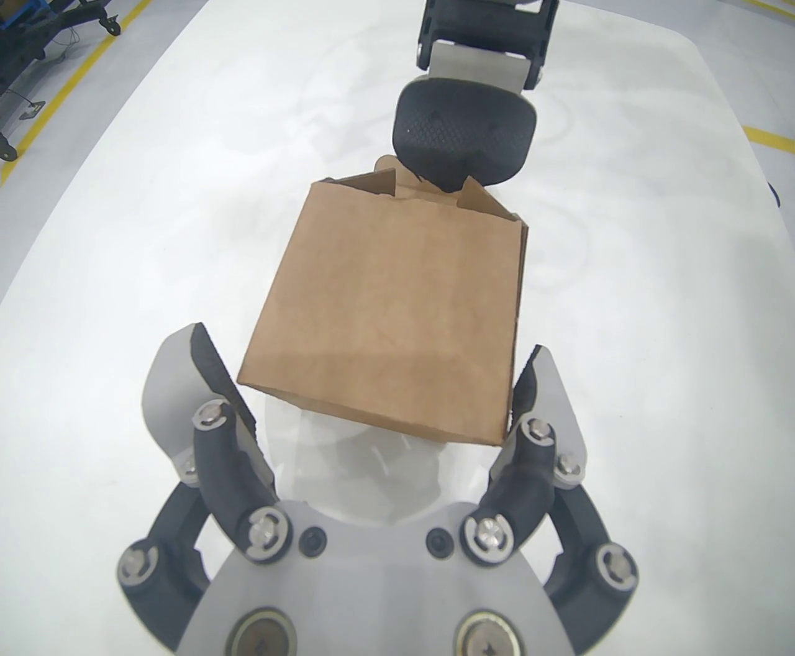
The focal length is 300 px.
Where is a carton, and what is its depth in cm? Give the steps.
Location: (392, 311)
Opposite edges: (279, 265), (517, 323)
Size in the image = √((517 − 279)² + (323 − 265)²) = 245 px
Physical size ≈ 8.4 cm
Distance from the camera = focal length × physical size ÷ size in the image = 300 × 8.4 ÷ 245 = 10.3 cm
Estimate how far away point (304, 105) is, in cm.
24.6
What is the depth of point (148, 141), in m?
0.234
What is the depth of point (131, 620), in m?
0.127
